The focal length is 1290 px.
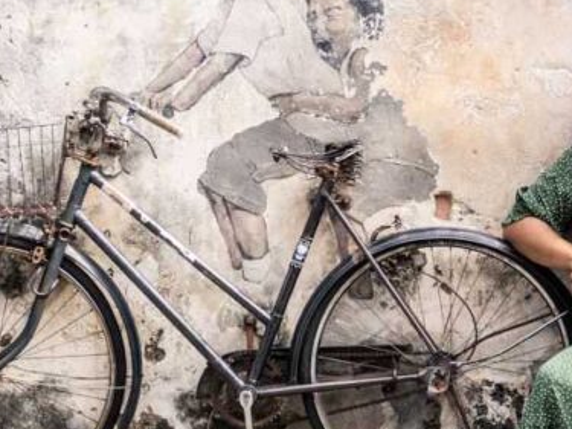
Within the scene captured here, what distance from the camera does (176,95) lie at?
4.48 meters

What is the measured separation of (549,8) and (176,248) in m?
1.49

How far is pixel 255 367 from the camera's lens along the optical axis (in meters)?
4.43

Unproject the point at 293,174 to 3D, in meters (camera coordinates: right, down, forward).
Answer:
(0.03, -0.14, 4.47)

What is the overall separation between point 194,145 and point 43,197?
559 millimetres

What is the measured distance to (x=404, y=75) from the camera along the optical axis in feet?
14.3

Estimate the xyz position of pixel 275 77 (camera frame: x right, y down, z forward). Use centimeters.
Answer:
(-4, -47, 442)

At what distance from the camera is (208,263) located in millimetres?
4541

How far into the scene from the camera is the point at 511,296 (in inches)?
175

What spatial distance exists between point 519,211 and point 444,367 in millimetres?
586

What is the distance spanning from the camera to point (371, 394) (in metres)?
4.54

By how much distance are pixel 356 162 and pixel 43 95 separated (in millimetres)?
1116

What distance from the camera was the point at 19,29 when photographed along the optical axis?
4.52 meters

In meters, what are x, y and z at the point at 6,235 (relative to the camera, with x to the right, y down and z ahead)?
(-0.92, 0.07, 4.45)

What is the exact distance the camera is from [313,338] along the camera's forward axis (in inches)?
172

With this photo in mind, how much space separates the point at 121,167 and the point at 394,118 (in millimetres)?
956

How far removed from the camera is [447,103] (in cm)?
436

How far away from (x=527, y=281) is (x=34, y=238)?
1.68 meters
